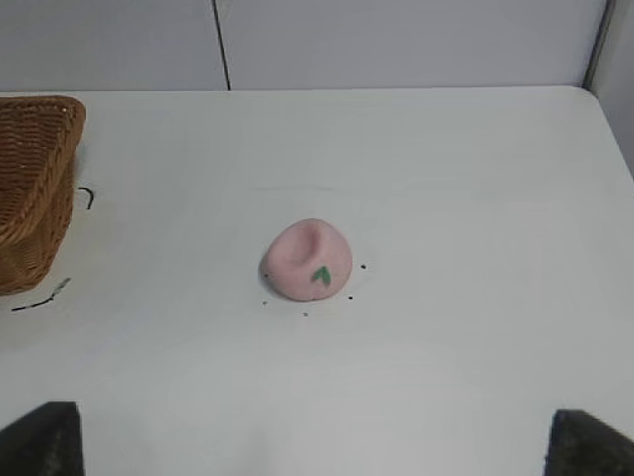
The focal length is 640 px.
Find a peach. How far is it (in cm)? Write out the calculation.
Pixel: (305, 262)
Edges: (278, 295), (340, 232)
Size in the image = sqrt((340 - 278)^2 + (295 - 232)^2) = 88 px
Physical size ≈ 6.7 cm
Distance from the camera = focal length * physical size / size in the image = 640 * 6.7 / 88 = 48.7 cm
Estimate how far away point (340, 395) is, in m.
0.420
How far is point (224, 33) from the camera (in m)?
0.663
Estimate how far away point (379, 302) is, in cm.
47.8
